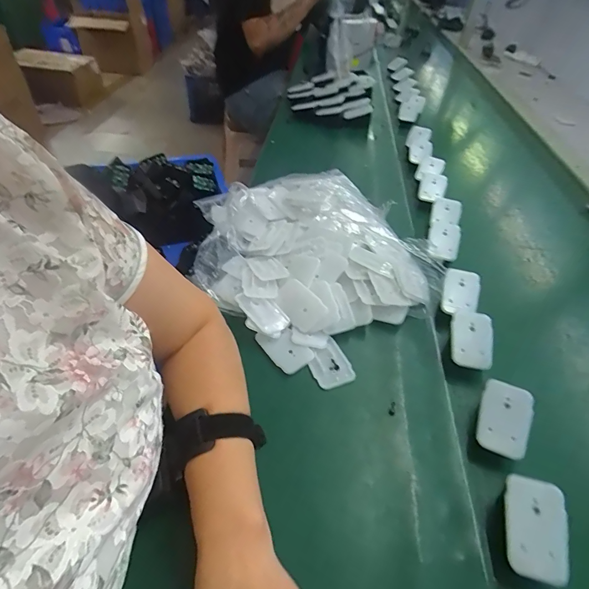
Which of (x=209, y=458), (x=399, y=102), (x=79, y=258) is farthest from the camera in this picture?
(x=399, y=102)

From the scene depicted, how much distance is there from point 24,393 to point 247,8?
4.409ft

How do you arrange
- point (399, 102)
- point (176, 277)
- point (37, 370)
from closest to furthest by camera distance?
point (37, 370) → point (176, 277) → point (399, 102)

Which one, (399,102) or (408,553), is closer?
(408,553)

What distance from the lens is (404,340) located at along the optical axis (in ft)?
1.511

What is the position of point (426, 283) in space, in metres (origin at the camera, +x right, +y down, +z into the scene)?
(0.166, -0.014, 0.469)

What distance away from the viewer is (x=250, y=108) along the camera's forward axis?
4.292ft

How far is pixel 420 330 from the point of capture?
0.468 metres

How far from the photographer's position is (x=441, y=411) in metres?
0.383

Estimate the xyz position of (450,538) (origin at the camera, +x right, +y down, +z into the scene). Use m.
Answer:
(0.129, 0.203, 0.311)

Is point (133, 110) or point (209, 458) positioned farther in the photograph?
point (133, 110)

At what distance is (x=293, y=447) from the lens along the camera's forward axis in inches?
14.38

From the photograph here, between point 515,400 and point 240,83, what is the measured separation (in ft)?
4.229

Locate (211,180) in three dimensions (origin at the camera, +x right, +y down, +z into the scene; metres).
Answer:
(-0.200, -0.273, 0.897)

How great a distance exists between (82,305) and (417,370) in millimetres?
347

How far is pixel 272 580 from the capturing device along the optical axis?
0.251 m

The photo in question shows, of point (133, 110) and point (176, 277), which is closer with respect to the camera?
point (176, 277)

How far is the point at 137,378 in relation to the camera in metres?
0.222

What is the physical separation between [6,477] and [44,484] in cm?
2.2

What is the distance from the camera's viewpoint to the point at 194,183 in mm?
889

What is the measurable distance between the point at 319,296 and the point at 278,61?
40.75 inches

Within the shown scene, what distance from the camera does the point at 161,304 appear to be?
0.320 m

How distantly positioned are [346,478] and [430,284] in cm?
24.6
